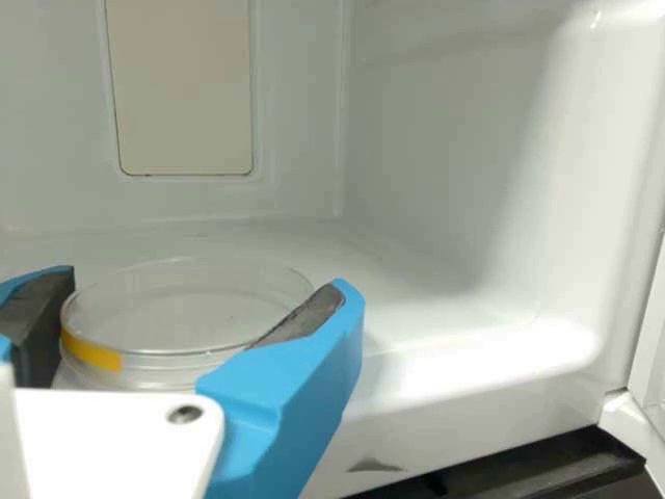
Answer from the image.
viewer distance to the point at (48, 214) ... 280 mm.
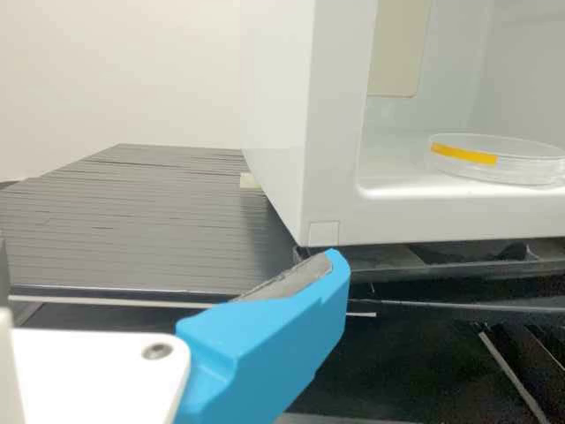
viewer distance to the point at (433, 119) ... 520 mm.
